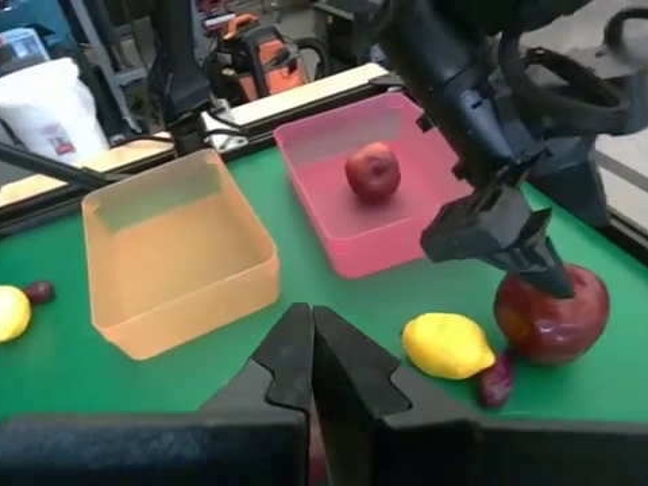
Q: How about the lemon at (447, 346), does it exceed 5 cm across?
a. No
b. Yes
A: b
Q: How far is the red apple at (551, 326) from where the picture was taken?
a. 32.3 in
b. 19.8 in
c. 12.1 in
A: c
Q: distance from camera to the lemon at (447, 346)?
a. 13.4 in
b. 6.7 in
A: a
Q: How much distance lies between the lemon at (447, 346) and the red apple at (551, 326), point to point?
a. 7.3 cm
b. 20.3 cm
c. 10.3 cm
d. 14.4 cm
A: a
